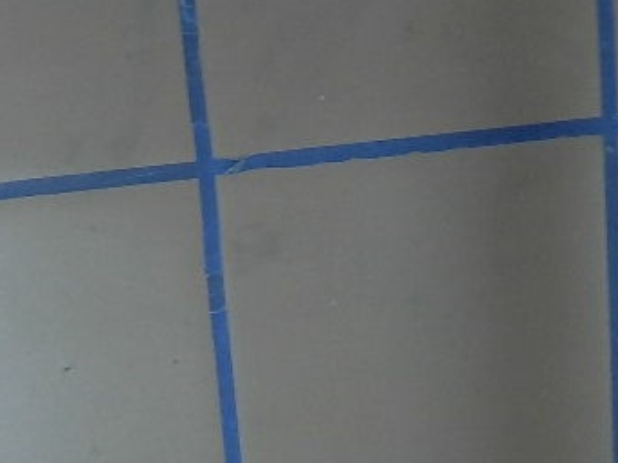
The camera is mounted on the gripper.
### Where along the depth axis is the spot at x=525, y=45, counting from the camera? Measure in cm.
52.1

### Estimate how far from the lens the spot at x=463, y=305 is. Measure in cm.
52.9

### What's the distance from my viewpoint to the spot at x=83, y=69? Measure in cm.
47.4

### How far back from the lens is the spot at x=92, y=453? Measure in cm.
49.6

### Where along the depth axis is the spot at x=429, y=253, counting from the camera? Measure in cm.
52.2

### Less than 100 centimeters from the camera: is that where the spot at x=373, y=301 is?
yep

